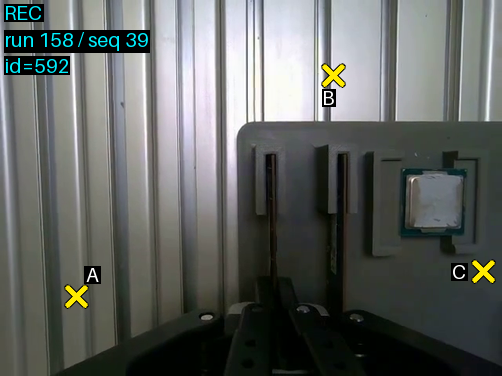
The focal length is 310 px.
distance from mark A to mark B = 19.7cm
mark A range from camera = 18.0cm
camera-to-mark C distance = 17.9cm
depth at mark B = 17.8cm
